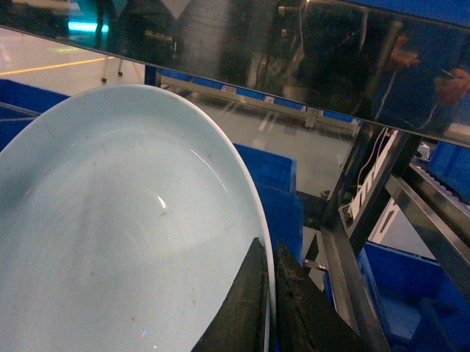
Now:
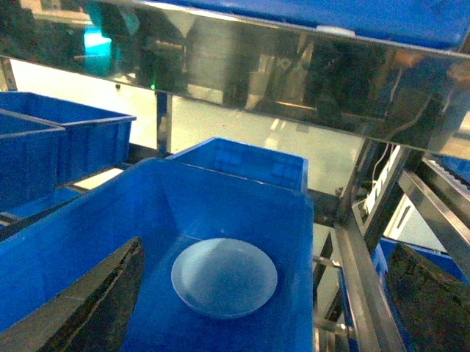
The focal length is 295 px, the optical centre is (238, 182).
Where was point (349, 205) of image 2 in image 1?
[335, 208]
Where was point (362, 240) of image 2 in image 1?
[348, 243]
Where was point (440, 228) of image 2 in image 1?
[427, 233]
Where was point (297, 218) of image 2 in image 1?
[286, 219]
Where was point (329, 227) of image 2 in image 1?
[315, 230]
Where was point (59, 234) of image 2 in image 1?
hidden
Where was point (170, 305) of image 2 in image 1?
hidden
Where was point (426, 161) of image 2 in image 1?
[413, 167]
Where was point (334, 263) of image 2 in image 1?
[319, 266]
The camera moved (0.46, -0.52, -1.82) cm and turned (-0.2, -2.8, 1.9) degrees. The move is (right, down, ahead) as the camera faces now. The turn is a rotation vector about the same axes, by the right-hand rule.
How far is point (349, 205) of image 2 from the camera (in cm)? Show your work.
Match in image 1: (335, 208)
Lens distortion: small
Without the rotation = (335, 208) rotated by (0.2, 2.8, -1.9) degrees = (352, 204)
Shift in x = 352 − 349 = 3 px, too small to triangulate
Depth ≈ 93.6 cm
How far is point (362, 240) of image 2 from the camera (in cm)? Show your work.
Match in image 1: (348, 243)
Lens distortion: small
Without the rotation = (348, 243) rotated by (0.2, 2.8, -1.9) degrees = (367, 239)
Shift in x = 367 − 362 = 5 px, too small to triangulate
Depth ≈ 73.9 cm
